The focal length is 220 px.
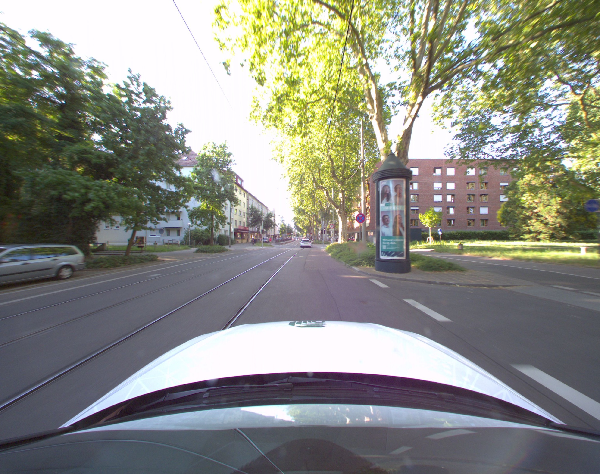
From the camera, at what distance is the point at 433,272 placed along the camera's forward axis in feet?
30.2

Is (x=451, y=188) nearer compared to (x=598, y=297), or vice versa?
(x=598, y=297)

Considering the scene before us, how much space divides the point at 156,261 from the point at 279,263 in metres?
9.26

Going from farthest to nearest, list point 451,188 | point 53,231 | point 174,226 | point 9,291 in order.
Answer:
point 451,188, point 174,226, point 53,231, point 9,291

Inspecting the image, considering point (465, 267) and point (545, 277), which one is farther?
point (465, 267)

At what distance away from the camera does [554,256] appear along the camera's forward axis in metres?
14.2

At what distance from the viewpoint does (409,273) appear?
9.18 metres

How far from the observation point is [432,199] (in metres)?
54.8

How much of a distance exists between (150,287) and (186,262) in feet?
27.5

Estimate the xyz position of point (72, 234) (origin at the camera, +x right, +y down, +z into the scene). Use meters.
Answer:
(-16.71, -0.11, 16.17)

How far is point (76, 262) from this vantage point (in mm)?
9853

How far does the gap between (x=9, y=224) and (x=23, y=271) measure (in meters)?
11.1

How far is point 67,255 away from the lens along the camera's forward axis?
31.5 ft

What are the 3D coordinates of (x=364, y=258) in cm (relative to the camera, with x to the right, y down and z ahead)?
(326, 122, 1219)

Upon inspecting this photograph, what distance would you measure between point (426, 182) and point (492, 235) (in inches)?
691

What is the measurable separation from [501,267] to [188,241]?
37042 millimetres

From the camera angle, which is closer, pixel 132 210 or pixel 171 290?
pixel 171 290

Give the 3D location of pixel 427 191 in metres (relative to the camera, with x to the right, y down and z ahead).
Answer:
(30.06, -10.55, 54.77)

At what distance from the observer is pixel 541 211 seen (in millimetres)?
32713

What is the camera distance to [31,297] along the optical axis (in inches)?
244

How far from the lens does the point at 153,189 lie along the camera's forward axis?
16.6 meters

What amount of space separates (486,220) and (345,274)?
62.3m

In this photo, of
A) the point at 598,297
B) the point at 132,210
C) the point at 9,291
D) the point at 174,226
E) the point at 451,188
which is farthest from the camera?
the point at 451,188
